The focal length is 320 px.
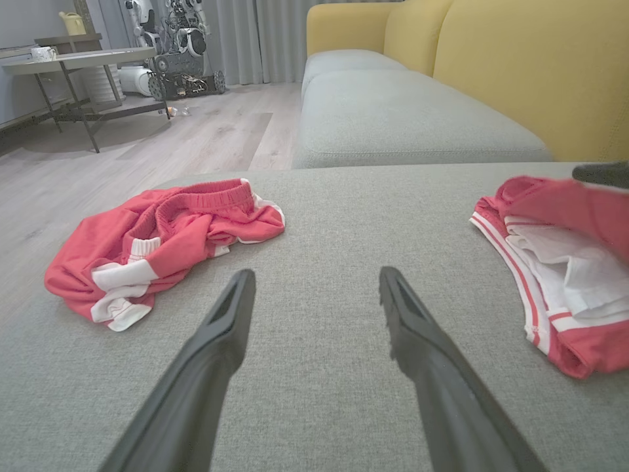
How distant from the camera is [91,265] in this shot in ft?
0.758

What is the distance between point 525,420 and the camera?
180 millimetres

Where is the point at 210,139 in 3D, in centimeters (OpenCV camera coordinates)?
(-60.4, -55.7, 188.7)

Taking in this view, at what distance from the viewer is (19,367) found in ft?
0.743

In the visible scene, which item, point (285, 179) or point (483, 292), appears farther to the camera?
point (285, 179)

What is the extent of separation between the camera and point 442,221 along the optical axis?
33.2 cm

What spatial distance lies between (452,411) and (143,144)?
6.993 feet

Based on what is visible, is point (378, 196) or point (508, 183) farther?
point (378, 196)

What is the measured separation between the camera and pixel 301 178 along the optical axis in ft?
1.517

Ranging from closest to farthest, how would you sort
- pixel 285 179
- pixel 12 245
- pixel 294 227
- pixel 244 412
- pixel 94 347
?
pixel 244 412
pixel 94 347
pixel 294 227
pixel 285 179
pixel 12 245

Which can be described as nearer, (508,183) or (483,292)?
(483,292)

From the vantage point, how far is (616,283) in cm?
20.9

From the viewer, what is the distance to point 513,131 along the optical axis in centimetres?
71.7

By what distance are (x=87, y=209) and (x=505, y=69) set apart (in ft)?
4.914

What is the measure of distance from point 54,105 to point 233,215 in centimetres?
261.0

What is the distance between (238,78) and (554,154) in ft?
11.327

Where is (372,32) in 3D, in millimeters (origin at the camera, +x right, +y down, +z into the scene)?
(448, -1575, 2521)

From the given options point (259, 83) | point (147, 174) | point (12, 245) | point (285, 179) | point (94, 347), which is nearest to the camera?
point (94, 347)

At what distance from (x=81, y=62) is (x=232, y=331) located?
2066mm

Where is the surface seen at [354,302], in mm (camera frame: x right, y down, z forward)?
(31, 52, 250)

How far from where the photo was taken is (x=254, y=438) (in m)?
0.180

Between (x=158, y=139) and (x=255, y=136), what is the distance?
0.582 m

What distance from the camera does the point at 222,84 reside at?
3.120m
